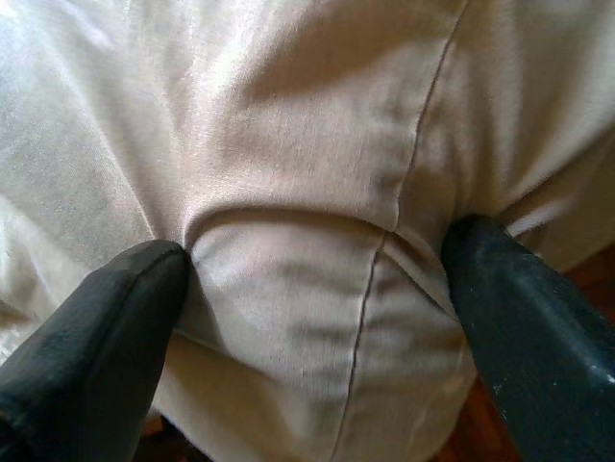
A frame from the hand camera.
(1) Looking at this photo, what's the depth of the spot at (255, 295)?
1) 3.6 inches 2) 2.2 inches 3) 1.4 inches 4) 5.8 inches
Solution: 1
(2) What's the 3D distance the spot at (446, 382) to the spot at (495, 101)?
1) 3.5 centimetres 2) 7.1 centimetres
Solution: 2
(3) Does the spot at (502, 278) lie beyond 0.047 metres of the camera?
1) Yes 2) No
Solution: 1
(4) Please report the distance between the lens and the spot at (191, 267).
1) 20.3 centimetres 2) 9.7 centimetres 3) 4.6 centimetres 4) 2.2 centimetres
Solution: 2
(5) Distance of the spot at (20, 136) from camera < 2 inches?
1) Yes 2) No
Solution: 2
